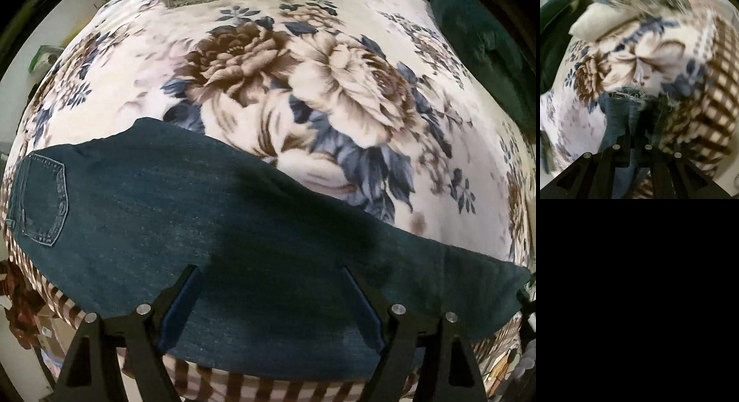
Can you estimate how far the spot at x=692, y=93 is from the spot at x=687, y=153 in cm? Roughly is fine. Digits only.
Answer:
7
Camera-to-spot at x=669, y=110 range in cm? Roughly is fine. Digits only.
Answer:
10
How much is the distance from the spot at x=665, y=127 to the spot at x=669, y=110 in cm? Roughly is fine. Digits only.
Answer:
2
Camera-to-spot at x=692, y=93 range in cm? Roughly is fine. Digits only.
Answer:
9
In this photo, does the spot at x=694, y=92 lie less than 20 centimetres from the point the shot was taken from? Yes or no?
Answer:
yes
